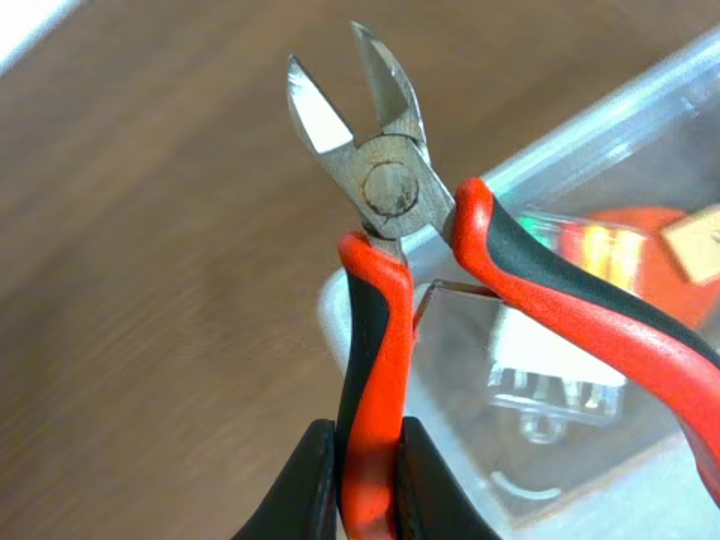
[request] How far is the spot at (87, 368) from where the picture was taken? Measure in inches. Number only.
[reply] 13.5
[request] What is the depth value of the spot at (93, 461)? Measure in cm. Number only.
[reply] 33.7
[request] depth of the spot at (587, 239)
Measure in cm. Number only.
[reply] 27.7
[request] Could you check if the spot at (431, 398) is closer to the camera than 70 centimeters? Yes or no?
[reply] yes
